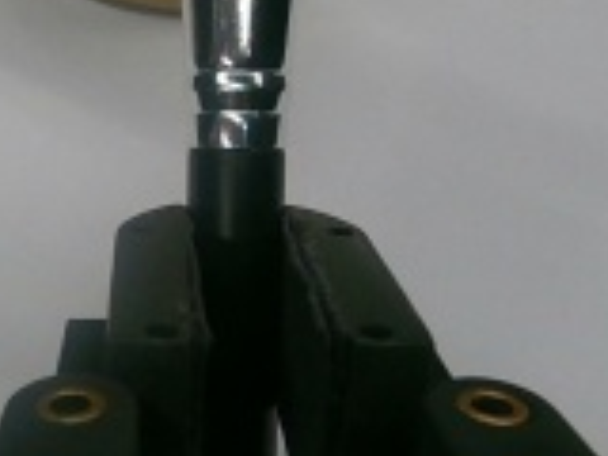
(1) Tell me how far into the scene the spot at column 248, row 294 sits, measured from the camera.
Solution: approx. 3.4 in
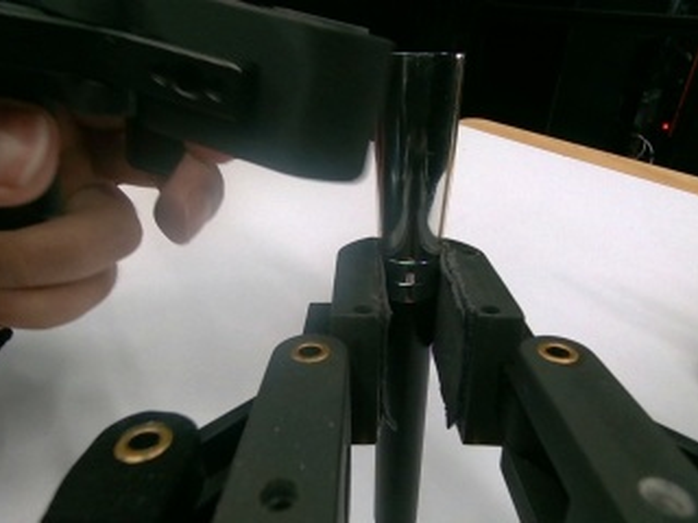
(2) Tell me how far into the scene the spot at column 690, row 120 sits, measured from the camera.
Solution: approx. 64.5 in
